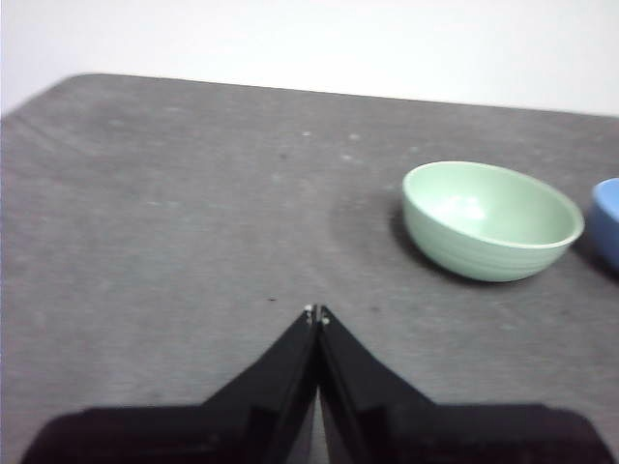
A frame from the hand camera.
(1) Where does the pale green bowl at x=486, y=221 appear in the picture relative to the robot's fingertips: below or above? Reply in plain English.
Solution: The pale green bowl at x=486, y=221 appears above the robot's fingertips in the picture.
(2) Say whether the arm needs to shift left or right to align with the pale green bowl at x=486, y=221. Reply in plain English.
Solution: Right!
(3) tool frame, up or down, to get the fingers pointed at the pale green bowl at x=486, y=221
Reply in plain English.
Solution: The gripper should go down.
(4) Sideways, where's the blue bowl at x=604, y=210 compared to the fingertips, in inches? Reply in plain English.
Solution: Best guess: 9.2 in to the right.
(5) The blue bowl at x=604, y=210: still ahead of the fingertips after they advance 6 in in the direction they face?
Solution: Yep
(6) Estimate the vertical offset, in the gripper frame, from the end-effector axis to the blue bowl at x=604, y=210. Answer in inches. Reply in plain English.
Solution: Go 1.4 in down.
